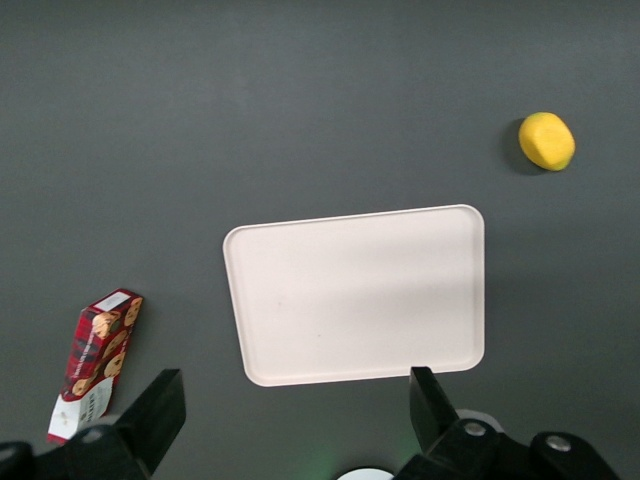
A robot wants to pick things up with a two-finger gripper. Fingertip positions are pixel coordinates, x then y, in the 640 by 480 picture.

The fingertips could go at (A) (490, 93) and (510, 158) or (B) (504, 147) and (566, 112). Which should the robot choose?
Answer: B

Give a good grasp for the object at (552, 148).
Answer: [[534, 109], [555, 171]]

